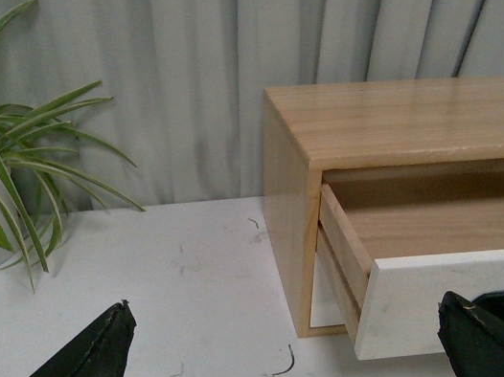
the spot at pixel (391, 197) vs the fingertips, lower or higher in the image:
higher
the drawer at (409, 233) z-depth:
14 inches
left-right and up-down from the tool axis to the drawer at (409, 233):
right 6 inches / down 5 inches
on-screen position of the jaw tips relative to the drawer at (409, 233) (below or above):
below
